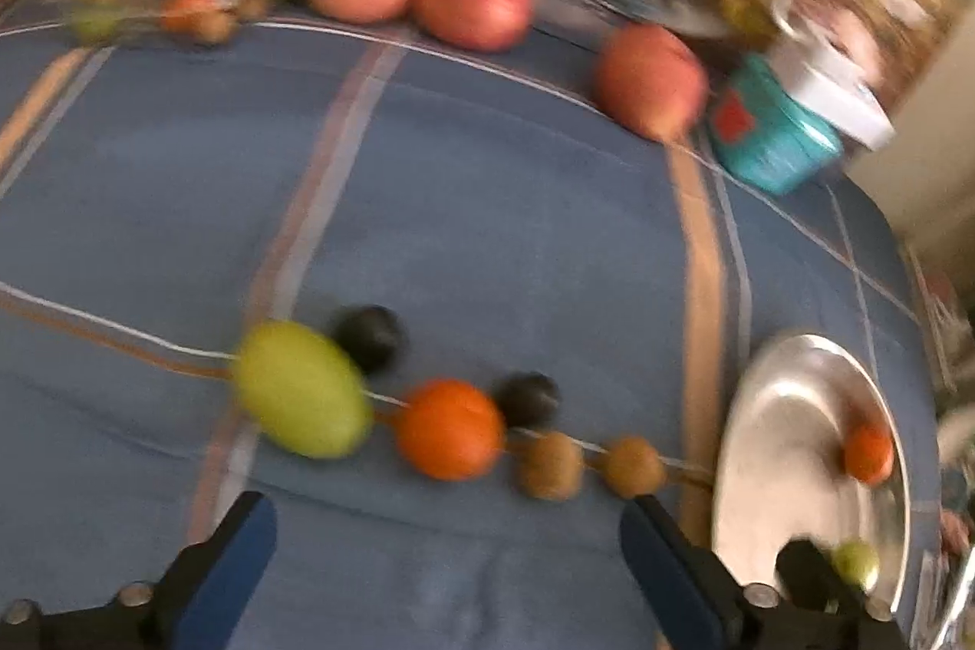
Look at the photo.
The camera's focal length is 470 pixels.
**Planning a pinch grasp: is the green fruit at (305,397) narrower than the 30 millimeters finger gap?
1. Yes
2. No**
2

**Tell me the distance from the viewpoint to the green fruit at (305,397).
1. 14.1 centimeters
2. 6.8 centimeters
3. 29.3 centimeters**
1

